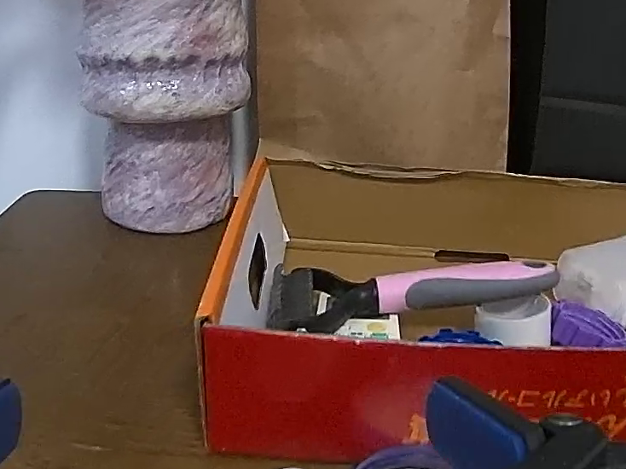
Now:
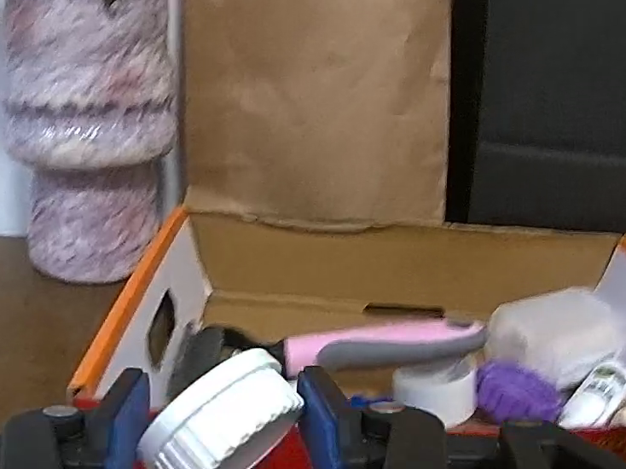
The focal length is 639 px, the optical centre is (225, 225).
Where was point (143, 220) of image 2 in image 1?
[219, 171]
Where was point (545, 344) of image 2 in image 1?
[608, 286]
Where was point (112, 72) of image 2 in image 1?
[192, 27]
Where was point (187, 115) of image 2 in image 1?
[258, 70]
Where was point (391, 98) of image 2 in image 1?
[456, 54]
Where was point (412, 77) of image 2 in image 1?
[476, 34]
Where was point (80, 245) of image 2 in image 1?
[159, 196]
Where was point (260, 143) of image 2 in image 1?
[331, 97]
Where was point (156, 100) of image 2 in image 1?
[234, 54]
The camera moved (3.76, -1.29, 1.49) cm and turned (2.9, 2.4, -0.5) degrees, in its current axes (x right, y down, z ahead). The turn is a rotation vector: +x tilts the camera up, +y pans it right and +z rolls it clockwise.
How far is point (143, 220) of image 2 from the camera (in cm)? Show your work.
In image 1: (219, 171)
Lens distortion: small
Corrected for the turn = (219, 171) rotated by (-2.9, -2.4, 0.5) degrees = (193, 203)
Shift in x = 193 − 143 = 50 px
Pixels from centre = 193 − 225 = -32 px
Depth = (focal length × move right − pixels from centre × move ahead) ÷ shift = (639 × 3.76 − (-32) × 1.49) ÷ 50 = (2402.64 − (-47.68)) ÷ 50 = 2450.32 ÷ 50 = 49.0 cm
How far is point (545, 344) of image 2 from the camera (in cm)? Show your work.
In image 1: (608, 286)
Lens distortion: too large to triangulate
Estimated depth ≈ 33.0 cm
